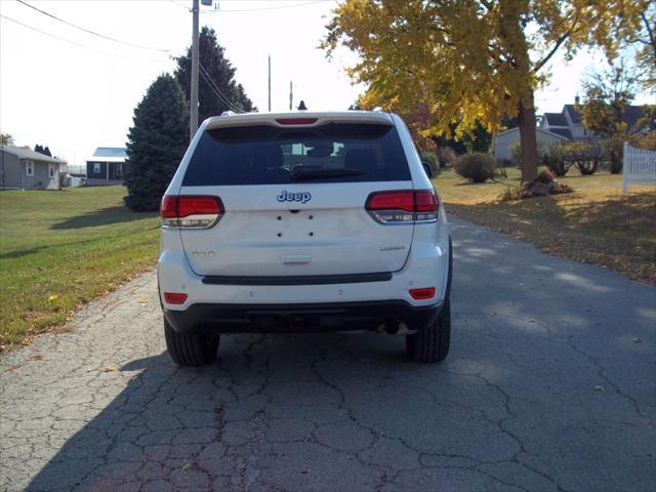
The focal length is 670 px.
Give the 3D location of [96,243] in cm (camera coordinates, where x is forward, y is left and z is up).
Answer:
(1734, 602, 7)

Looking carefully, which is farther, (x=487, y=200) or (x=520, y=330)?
(x=487, y=200)

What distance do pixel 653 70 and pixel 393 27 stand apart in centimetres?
808

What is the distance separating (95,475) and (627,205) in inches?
687

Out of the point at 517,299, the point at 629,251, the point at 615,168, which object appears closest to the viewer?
the point at 517,299

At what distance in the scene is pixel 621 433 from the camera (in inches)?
160

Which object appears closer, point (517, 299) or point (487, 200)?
point (517, 299)

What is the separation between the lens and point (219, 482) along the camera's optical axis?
3396 millimetres

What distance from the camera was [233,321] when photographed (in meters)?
4.36

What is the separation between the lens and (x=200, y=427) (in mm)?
4102

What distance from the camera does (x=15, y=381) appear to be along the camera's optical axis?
5.11 metres

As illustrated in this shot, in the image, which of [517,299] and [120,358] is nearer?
[120,358]

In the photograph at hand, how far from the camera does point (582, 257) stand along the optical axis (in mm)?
10766

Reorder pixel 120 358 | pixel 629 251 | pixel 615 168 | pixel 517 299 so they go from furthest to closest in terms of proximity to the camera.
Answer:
pixel 615 168, pixel 629 251, pixel 517 299, pixel 120 358

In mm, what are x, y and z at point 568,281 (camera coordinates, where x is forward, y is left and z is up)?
(8812, -3182, -468)

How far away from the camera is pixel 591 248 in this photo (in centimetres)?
1178

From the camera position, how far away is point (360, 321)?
4324 millimetres

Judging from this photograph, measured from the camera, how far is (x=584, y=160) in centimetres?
3978

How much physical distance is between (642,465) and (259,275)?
97.6 inches

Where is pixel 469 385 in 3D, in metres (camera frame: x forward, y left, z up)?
(4.79, -1.02, -1.01)

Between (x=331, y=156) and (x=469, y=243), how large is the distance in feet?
28.0

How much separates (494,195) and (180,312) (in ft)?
82.2

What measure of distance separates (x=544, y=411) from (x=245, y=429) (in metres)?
1.95
